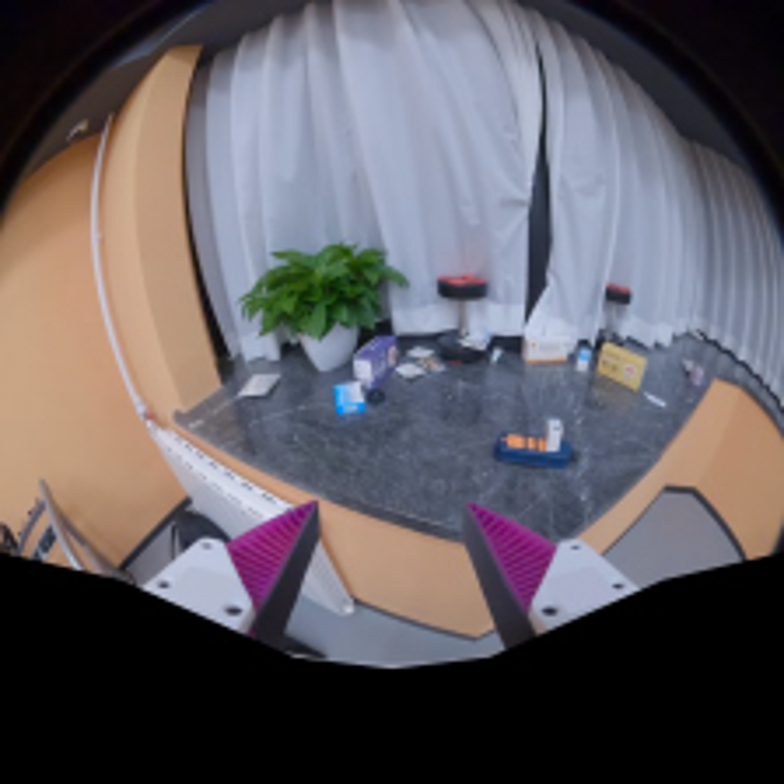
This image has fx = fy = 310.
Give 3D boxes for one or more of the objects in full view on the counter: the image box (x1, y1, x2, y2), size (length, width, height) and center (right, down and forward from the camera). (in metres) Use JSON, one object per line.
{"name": "blue tray", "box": [494, 434, 574, 469], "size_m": [0.170, 0.034, 0.037], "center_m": [0.294, 0.135, 0.585]}

